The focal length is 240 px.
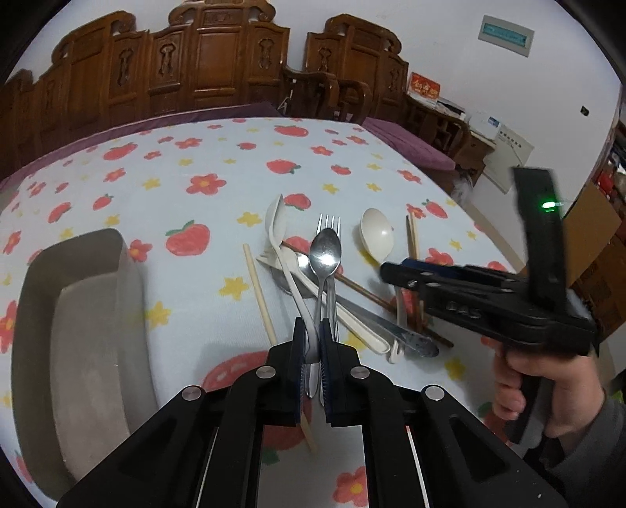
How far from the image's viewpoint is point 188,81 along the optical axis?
75.6cm

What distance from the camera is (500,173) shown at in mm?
1208

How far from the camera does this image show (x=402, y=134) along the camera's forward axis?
104.0 centimetres

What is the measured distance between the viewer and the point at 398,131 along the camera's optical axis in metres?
1.067

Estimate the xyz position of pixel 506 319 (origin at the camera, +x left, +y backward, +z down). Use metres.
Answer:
(-0.106, -0.098, 0.029)

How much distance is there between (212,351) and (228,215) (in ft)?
0.513

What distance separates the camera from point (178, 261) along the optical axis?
0.206 m

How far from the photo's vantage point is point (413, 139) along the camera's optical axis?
3.312ft

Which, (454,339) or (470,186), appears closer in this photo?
(454,339)

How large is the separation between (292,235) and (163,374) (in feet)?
0.611

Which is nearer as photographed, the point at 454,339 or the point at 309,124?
the point at 454,339

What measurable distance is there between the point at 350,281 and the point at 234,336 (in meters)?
0.118

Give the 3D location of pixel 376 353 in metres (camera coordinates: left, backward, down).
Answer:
(-0.054, -0.187, 0.074)

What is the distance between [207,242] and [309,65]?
4.107 feet

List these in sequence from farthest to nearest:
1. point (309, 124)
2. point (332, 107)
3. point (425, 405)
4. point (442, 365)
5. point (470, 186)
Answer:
point (470, 186), point (332, 107), point (309, 124), point (442, 365), point (425, 405)

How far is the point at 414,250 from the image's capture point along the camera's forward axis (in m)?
0.285

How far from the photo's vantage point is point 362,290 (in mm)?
225
